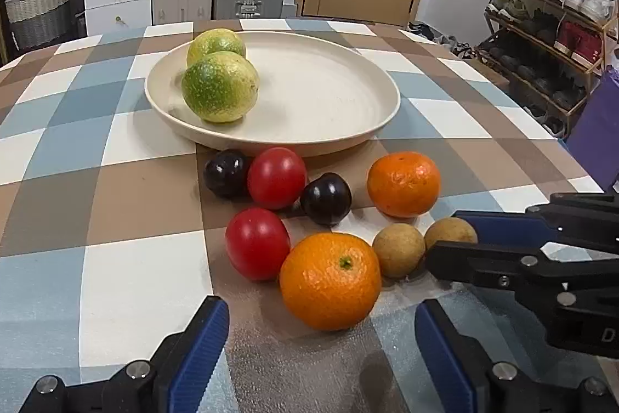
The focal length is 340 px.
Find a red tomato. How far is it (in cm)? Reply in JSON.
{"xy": [276, 176], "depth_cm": 19.9}
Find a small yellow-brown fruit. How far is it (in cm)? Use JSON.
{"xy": [398, 248], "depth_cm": 18.2}
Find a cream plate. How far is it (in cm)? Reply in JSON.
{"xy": [322, 99], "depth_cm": 32.3}
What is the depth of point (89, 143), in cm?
23.5
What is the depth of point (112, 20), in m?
1.42
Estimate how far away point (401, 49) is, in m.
0.50
